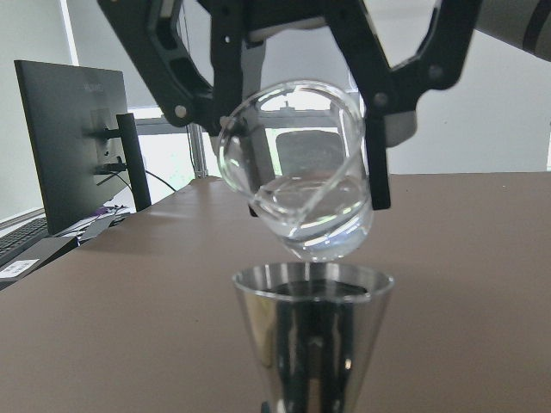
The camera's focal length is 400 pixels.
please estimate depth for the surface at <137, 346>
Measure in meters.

0.453 m

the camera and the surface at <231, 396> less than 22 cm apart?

No

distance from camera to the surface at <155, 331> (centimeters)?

47.9 cm

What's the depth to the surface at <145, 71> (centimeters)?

16.1 cm

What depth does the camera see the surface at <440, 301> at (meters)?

0.493 m

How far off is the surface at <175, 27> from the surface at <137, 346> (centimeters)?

38.8 cm

